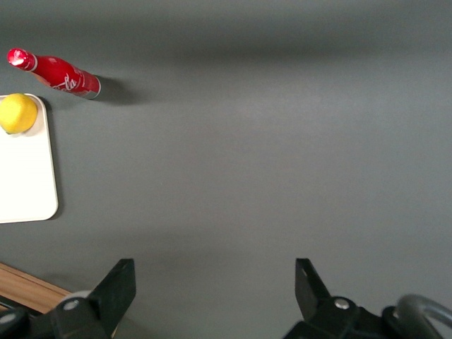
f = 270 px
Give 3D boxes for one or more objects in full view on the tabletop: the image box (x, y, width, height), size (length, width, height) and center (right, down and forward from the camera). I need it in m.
red bottle: [7, 48, 94, 52], [0.054, 0.045, 0.178], [-0.282, -0.160, 0.482] m

